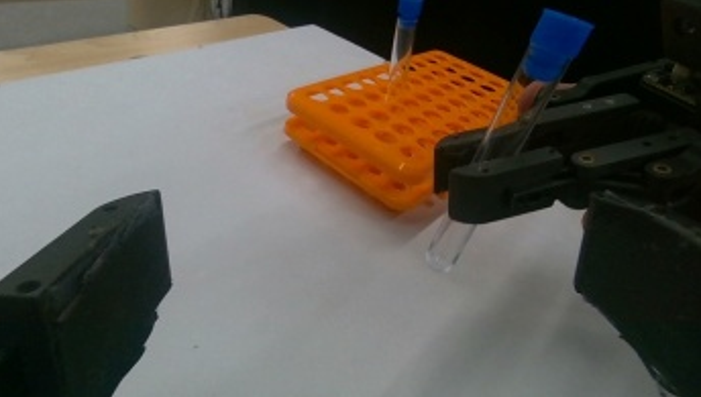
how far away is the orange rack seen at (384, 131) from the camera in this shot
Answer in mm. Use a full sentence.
The orange rack seen at (384, 131) appears at a camera distance of 319 millimeters.
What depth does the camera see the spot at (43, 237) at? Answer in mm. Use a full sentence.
The camera sees the spot at (43, 237) at a depth of 234 millimeters.
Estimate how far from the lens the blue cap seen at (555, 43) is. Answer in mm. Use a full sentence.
The depth of the blue cap seen at (555, 43) is 140 millimeters.
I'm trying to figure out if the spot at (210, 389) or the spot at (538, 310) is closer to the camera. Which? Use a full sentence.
Of the two, the spot at (210, 389) and the spot at (538, 310), the one nearest the camera is the spot at (210, 389).
